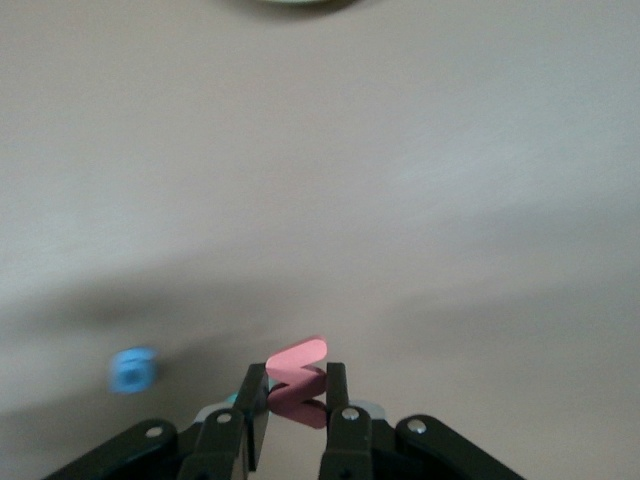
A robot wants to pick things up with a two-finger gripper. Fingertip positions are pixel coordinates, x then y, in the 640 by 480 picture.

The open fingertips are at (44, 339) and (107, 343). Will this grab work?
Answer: No

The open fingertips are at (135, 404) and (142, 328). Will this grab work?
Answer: Yes

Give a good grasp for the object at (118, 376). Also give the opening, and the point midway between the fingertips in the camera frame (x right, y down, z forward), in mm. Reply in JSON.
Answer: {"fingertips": [[104, 362], [165, 369]], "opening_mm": 46, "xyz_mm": [-139, 93, 286]}

